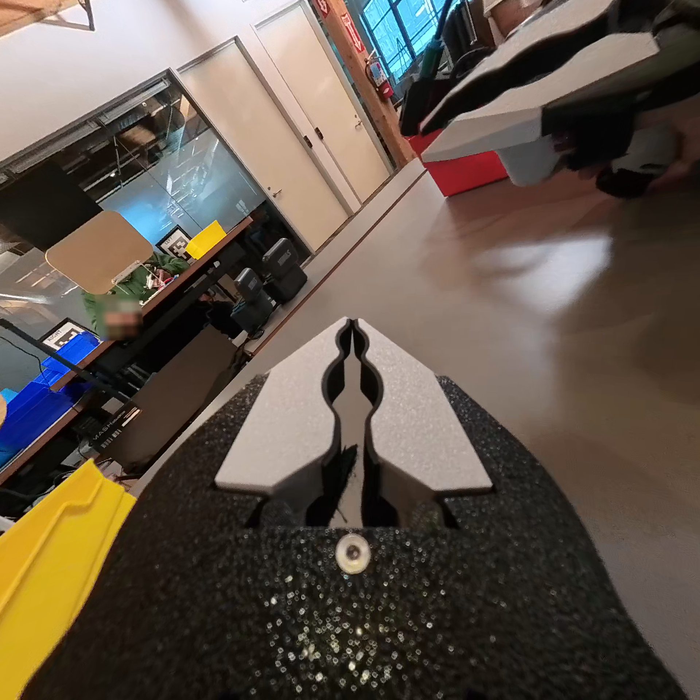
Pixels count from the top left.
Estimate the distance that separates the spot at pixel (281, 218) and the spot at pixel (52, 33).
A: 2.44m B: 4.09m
A
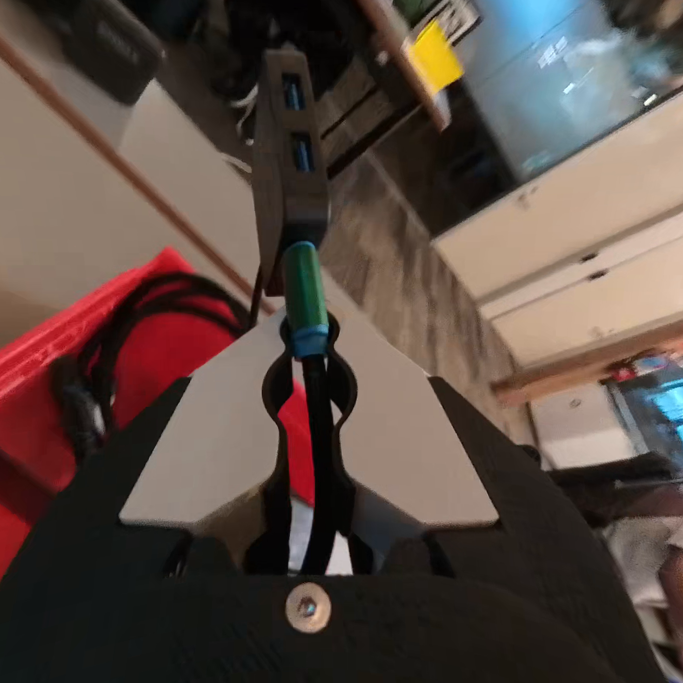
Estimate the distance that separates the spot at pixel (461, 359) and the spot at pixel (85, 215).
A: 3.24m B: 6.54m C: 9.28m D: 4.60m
A
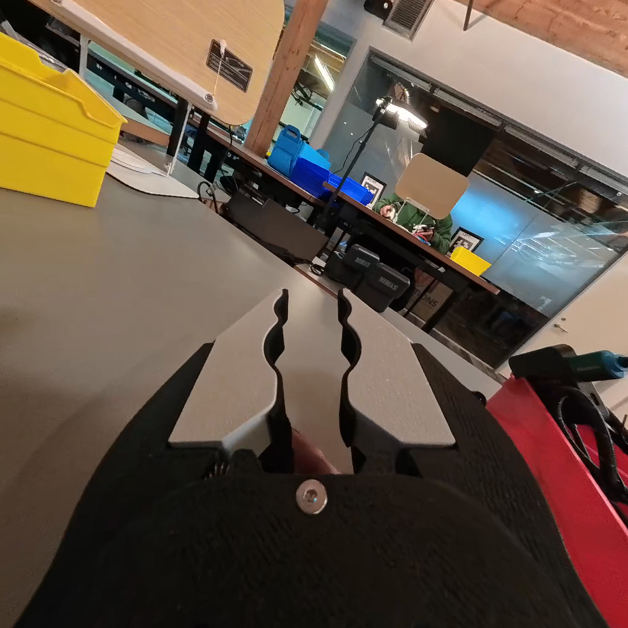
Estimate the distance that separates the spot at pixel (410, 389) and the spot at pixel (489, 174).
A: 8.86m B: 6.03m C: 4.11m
C
